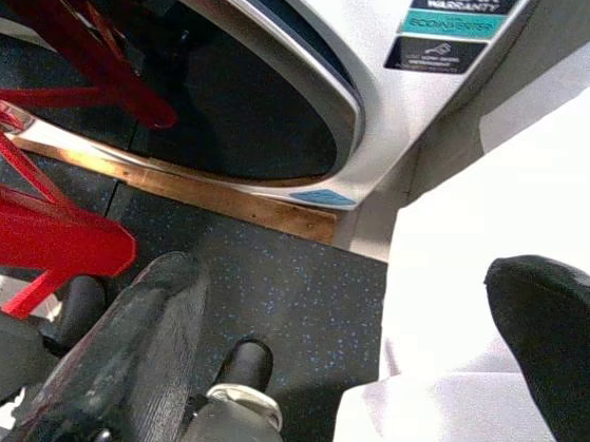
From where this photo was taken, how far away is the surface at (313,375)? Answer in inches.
The depth of the surface at (313,375) is 24.8 inches.
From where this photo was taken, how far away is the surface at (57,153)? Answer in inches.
The depth of the surface at (57,153) is 29.7 inches.
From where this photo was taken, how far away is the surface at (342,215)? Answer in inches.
The depth of the surface at (342,215) is 31.2 inches.
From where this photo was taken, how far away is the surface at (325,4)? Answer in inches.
The depth of the surface at (325,4) is 8.7 inches.
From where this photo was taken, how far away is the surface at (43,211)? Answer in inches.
The depth of the surface at (43,211) is 20.7 inches.
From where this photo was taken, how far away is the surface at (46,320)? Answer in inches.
The depth of the surface at (46,320) is 26.1 inches.
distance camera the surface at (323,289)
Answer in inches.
The surface at (323,289) appears at a camera distance of 25.6 inches.
